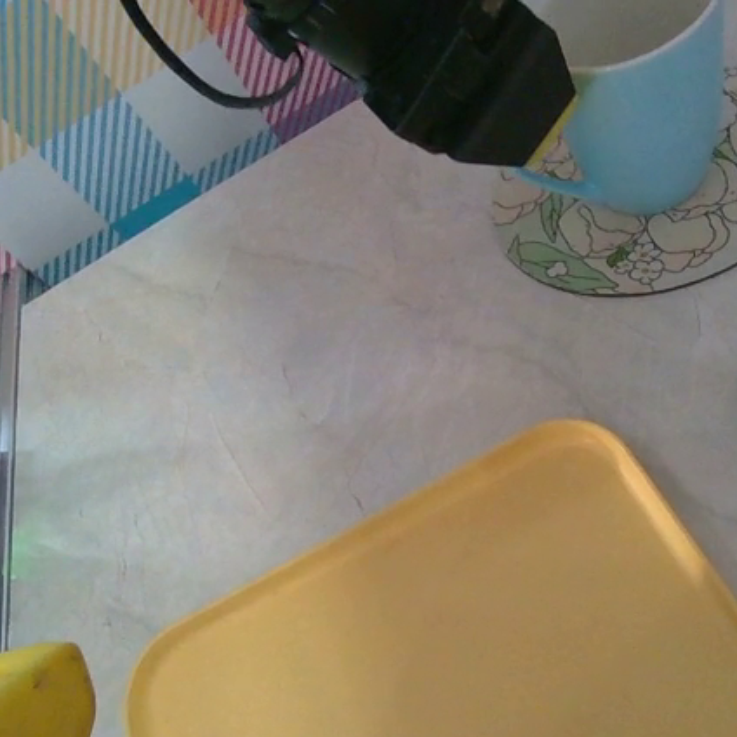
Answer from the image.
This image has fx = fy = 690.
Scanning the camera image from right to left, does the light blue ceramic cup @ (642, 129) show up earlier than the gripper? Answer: yes
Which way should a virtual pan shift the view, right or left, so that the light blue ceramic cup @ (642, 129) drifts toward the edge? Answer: left
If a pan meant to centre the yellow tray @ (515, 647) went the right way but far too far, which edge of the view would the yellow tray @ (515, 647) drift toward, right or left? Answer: left
